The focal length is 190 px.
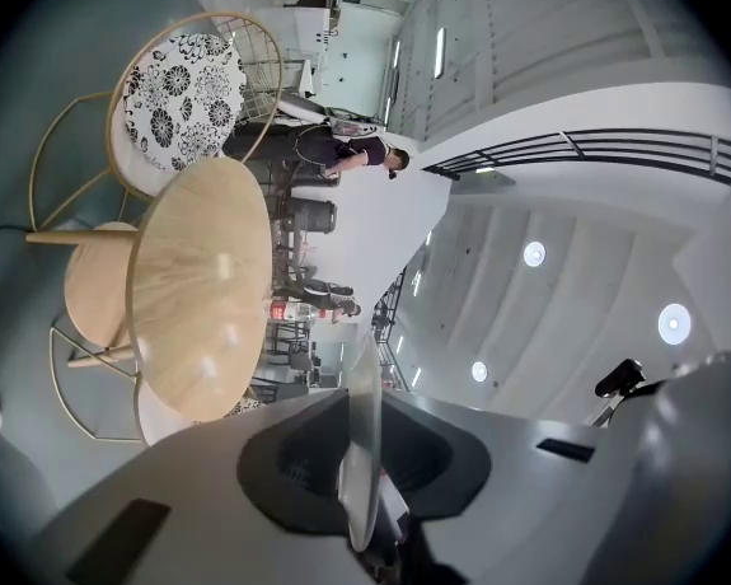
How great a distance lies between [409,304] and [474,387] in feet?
14.65

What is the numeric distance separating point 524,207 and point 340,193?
14.675ft

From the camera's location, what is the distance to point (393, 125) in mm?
4307

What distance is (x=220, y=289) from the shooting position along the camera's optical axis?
0.32 metres

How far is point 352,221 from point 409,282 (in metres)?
5.72

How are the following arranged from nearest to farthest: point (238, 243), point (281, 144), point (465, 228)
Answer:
1. point (238, 243)
2. point (281, 144)
3. point (465, 228)

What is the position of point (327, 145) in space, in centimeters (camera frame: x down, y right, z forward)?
(-102.0, -25.8, 113.4)

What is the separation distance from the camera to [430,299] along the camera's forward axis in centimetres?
736.9

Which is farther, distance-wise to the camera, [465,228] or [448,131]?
[465,228]

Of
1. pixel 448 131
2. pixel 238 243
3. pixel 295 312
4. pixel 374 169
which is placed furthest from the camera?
pixel 374 169

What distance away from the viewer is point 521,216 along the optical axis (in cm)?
405.8

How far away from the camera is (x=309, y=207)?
9.553ft

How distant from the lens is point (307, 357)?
305.2cm

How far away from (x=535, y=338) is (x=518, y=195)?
3.24 metres

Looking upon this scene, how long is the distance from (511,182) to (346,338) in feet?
21.53

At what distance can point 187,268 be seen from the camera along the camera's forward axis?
0.22 m

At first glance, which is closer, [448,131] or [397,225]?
[448,131]

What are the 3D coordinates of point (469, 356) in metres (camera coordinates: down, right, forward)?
(1.926, 3.147, 5.244)

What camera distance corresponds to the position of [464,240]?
235.75 inches

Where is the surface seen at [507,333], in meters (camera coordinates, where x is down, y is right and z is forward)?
(1.046, 3.653, 4.248)

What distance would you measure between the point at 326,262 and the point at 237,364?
352.2cm

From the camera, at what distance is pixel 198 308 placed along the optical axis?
256mm

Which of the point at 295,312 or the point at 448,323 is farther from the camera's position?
the point at 448,323
